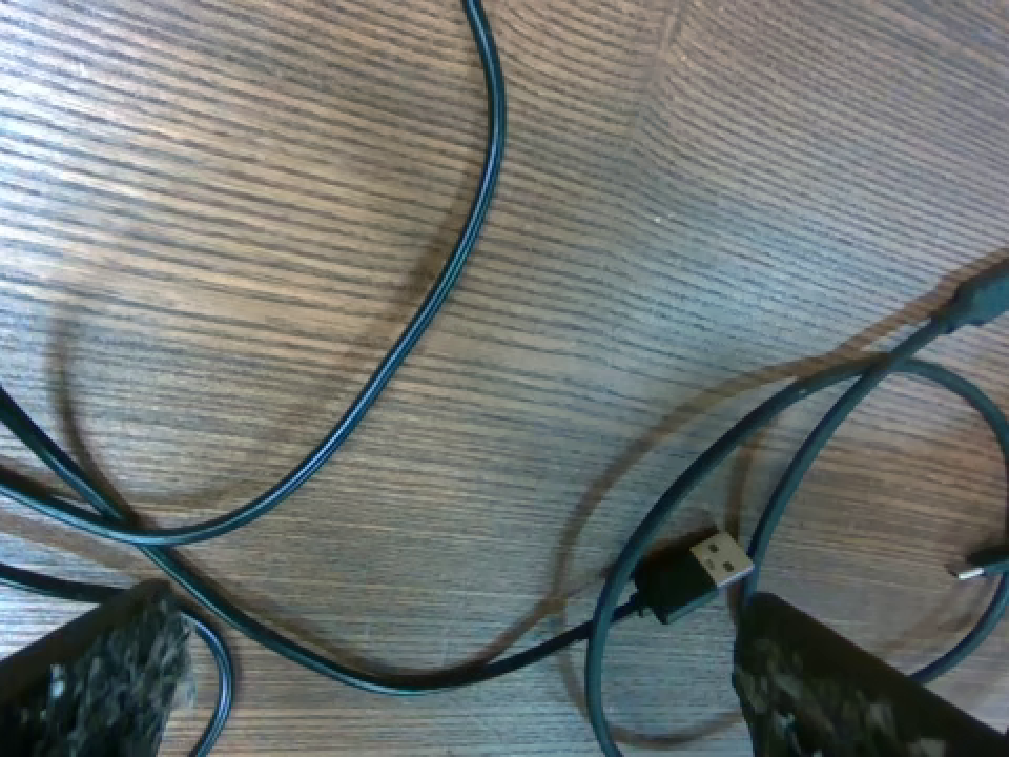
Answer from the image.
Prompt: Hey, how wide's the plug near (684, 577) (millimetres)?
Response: 14 mm

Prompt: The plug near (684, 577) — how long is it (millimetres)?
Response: 30 mm

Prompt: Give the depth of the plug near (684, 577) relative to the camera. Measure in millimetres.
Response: 172 mm

